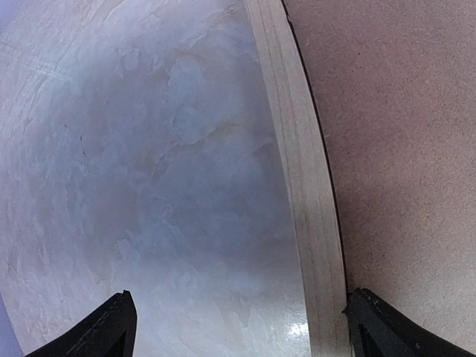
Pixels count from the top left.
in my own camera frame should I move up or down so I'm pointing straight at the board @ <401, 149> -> up
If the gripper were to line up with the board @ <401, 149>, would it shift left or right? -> right
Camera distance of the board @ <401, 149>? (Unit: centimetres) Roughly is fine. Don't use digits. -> ten centimetres
